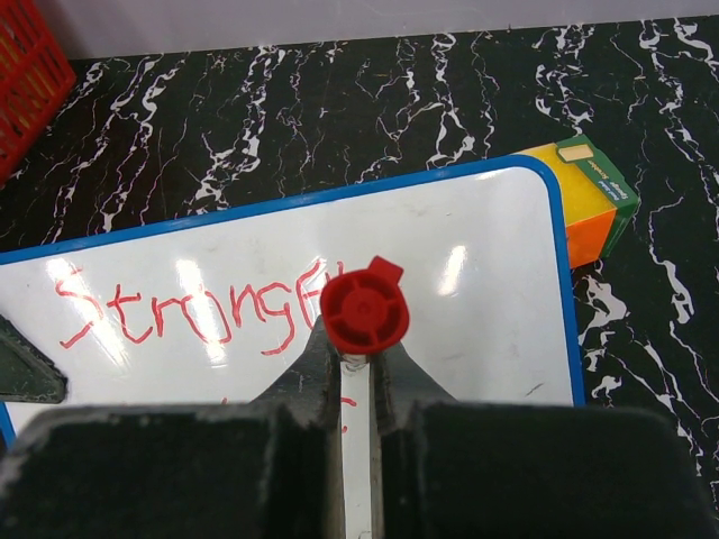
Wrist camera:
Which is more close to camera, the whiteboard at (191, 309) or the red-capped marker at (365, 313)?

Going with the red-capped marker.

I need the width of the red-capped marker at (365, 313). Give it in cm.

1.6 centimeters, roughly.

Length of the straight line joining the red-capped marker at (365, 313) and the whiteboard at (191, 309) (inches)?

Looks like 6.6 inches.

